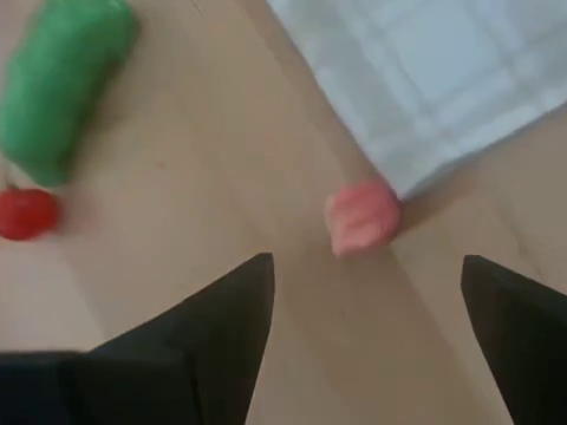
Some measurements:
<question>Ignoring left-right and up-down, how far ahead of the fingers along the gripper's pointing direction is the small red berry near (21, 210)? [inches] Leave out the unit.</question>
<answer>2.4</answer>
<question>Need to know: does aligning with the small red berry near (21, 210) require a leftward move of the jaws?</question>
<answer>yes</answer>
